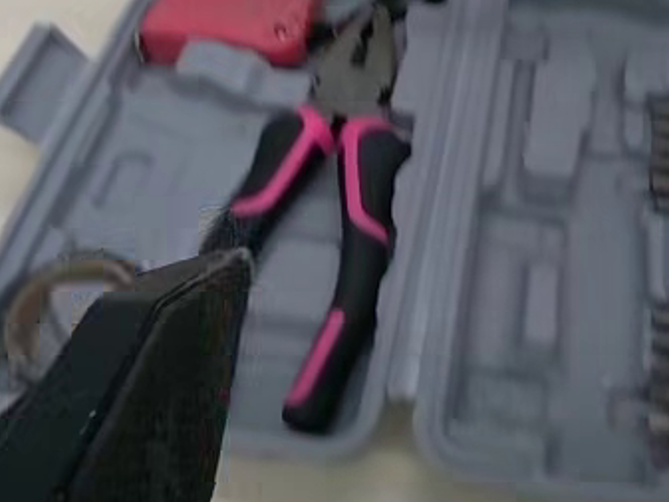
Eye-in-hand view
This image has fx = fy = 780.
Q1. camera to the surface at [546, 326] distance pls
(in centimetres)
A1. The z-distance from the camera to the surface at [546, 326] is 21cm.

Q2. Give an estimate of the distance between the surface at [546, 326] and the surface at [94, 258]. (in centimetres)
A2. From the surface at [546, 326] to the surface at [94, 258] it is 13cm.

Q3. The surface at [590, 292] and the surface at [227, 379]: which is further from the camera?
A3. Given the surface at [590, 292] and the surface at [227, 379], the farther one from the lens is the surface at [590, 292].

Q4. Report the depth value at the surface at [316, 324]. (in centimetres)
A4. The camera depth at the surface at [316, 324] is 22cm.

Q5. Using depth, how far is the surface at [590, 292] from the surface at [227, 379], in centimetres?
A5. The vector from the surface at [590, 292] to the surface at [227, 379] has a length of 15cm.

